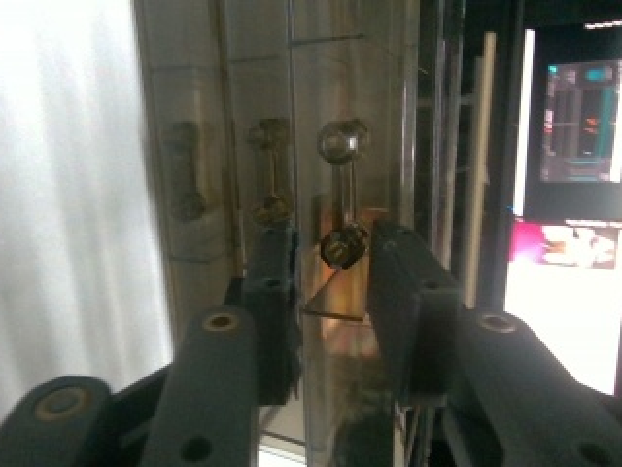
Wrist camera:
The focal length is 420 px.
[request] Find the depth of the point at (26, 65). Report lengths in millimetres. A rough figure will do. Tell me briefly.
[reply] 111 millimeters.
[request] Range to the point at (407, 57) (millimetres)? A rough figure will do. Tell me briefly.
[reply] 96 millimeters or so.
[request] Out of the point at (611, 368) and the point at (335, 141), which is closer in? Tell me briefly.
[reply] Going with the point at (335, 141).
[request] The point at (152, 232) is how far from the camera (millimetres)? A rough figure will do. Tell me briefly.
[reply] Roughly 162 millimeters.
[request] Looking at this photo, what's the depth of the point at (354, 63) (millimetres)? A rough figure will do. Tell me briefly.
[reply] 101 millimeters.
